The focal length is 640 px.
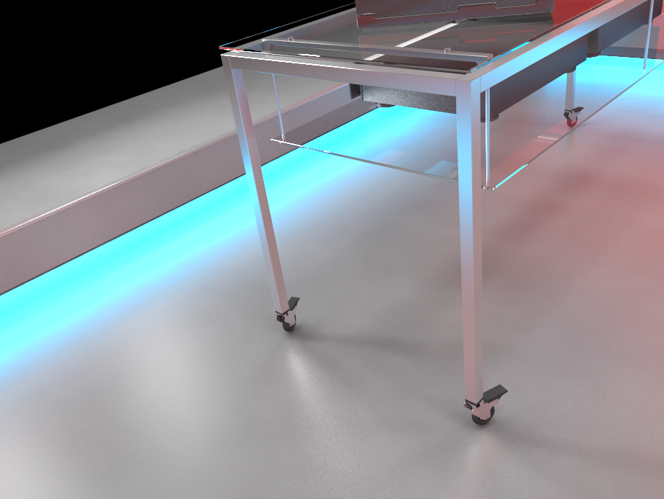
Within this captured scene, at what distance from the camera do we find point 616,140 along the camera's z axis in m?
2.31

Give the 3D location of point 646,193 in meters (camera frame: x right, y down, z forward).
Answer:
(0.96, -0.17, 1.94)

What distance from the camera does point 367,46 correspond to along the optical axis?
1060mm

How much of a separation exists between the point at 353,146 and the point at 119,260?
1053 mm

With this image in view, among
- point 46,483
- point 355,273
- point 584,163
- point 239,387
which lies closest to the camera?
point 46,483

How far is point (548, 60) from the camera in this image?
1.36m

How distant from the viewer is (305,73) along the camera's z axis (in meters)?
1.09

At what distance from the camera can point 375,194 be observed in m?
2.18

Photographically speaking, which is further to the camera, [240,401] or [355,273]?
[355,273]

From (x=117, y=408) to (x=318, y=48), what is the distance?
880mm

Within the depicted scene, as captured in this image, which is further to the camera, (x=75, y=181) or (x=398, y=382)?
(x=75, y=181)

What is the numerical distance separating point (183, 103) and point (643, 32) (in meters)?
1.65

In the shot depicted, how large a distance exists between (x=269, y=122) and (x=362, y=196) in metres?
0.43

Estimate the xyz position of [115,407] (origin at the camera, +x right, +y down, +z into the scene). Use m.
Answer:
(-0.48, 0.35, 1.41)

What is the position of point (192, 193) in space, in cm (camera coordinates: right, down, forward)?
(-45, -18, 208)

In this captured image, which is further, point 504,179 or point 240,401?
point 240,401

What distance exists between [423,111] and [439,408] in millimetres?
627

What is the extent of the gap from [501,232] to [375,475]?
93cm

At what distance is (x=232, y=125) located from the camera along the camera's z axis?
2216mm

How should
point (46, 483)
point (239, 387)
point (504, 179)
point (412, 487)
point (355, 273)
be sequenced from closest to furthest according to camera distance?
point (504, 179), point (412, 487), point (46, 483), point (239, 387), point (355, 273)

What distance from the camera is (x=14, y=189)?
1.95 m

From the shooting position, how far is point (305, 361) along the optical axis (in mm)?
1459

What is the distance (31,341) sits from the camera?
167 cm
